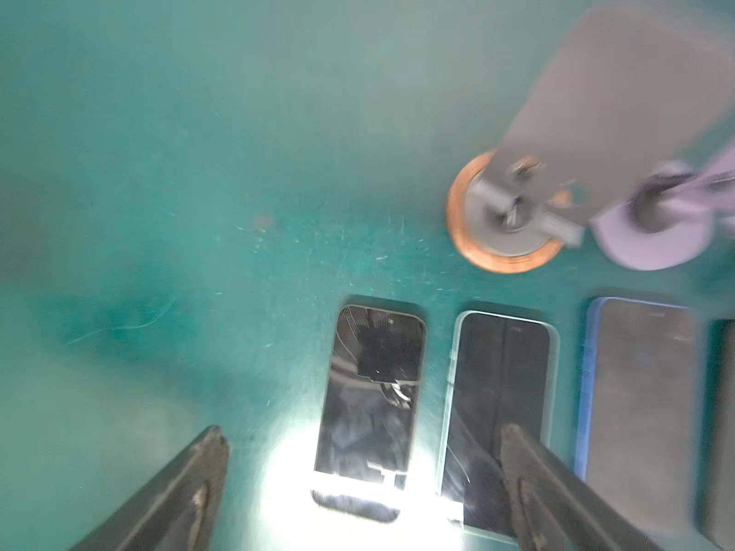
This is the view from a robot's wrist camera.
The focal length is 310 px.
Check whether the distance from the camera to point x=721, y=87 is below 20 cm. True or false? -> true
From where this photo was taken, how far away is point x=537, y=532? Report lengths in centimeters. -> about 7.9 cm
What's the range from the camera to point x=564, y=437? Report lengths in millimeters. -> about 237 mm
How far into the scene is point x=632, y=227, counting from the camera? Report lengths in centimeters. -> about 24.3 cm
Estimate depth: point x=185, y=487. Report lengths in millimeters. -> about 74 mm
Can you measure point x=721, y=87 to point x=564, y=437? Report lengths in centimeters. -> about 21.7 cm
